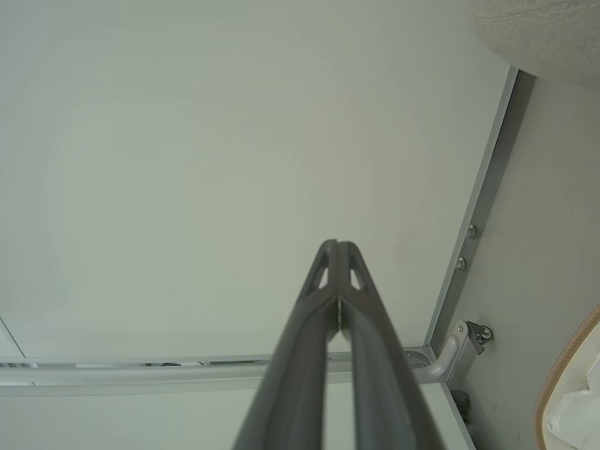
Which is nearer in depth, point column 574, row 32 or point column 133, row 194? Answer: point column 574, row 32
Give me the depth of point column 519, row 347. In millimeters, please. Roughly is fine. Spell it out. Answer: six hundred twelve millimetres
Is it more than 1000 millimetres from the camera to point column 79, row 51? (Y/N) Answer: N
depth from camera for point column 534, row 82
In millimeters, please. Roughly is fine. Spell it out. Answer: five hundred eighty-one millimetres
